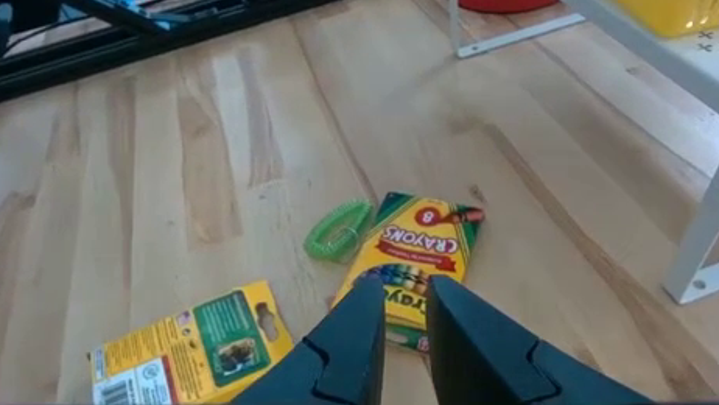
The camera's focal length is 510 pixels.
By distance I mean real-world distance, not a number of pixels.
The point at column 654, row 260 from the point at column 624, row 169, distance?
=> 8.2 centimeters
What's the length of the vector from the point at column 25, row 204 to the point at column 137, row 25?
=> 24.3 centimeters
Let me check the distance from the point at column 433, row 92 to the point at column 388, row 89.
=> 4.4 centimeters
